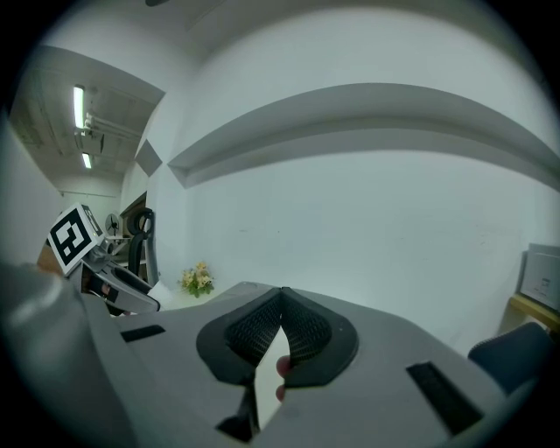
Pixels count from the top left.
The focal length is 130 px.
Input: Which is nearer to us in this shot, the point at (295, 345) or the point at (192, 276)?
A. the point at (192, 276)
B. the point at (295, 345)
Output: B
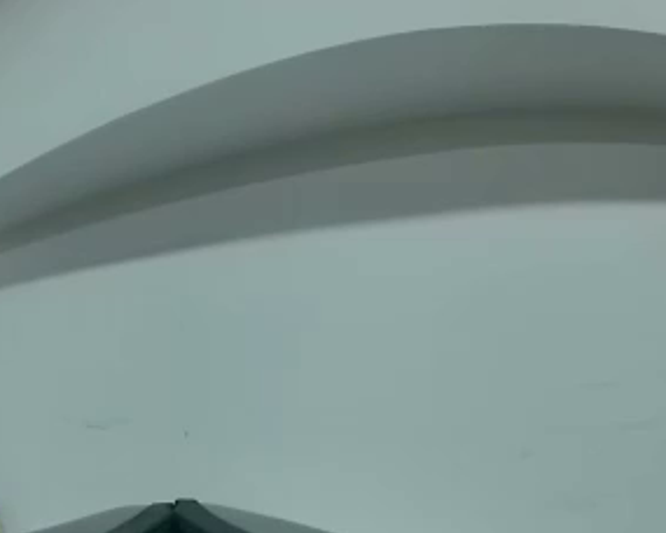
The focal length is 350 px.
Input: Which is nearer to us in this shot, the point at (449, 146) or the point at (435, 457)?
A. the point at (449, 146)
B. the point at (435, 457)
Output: B
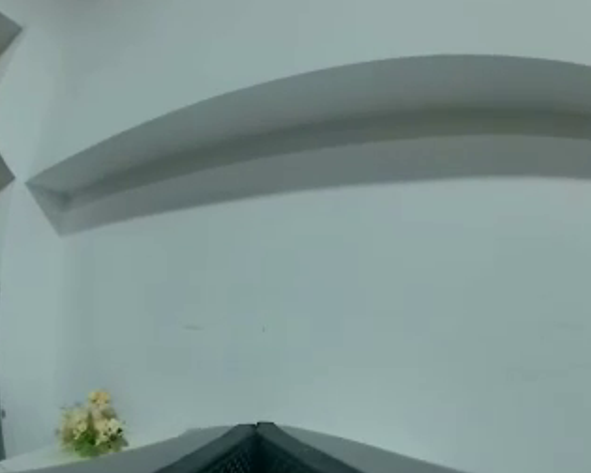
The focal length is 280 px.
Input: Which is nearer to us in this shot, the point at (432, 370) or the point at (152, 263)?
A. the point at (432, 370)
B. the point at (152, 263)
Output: A
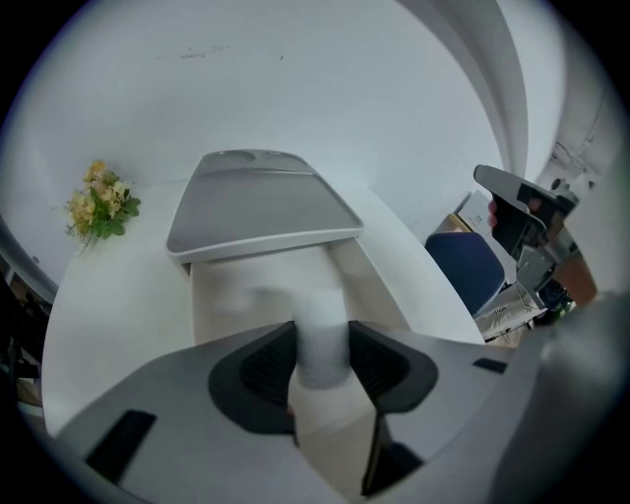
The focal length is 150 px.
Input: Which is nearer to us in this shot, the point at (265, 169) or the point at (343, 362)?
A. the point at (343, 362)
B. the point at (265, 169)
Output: A
